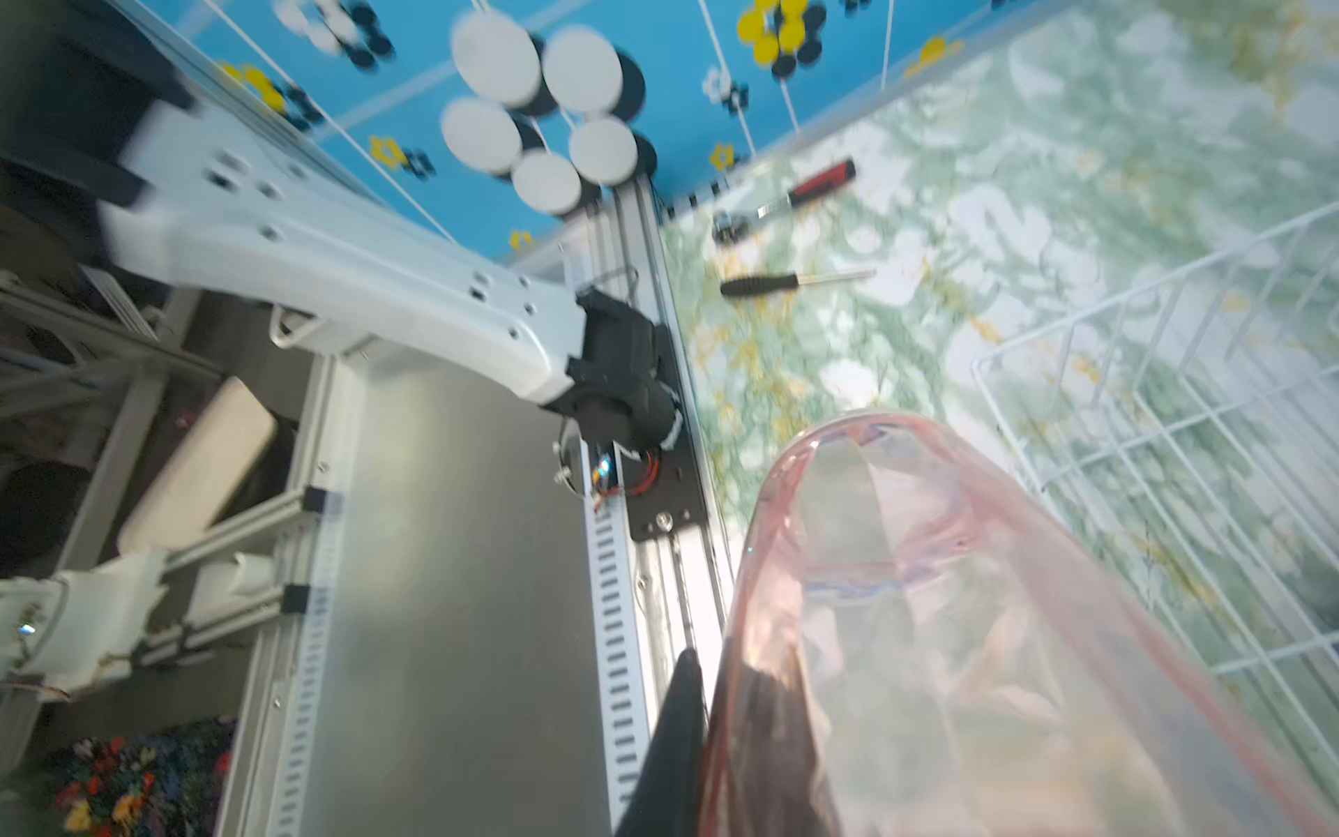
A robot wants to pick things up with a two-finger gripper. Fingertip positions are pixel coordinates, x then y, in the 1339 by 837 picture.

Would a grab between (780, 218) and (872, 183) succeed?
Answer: No

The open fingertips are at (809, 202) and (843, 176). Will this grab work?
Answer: No

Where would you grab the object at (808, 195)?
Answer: [[781, 215], [862, 165]]

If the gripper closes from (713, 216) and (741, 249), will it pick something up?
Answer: Yes

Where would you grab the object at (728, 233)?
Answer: [[707, 216], [753, 245]]

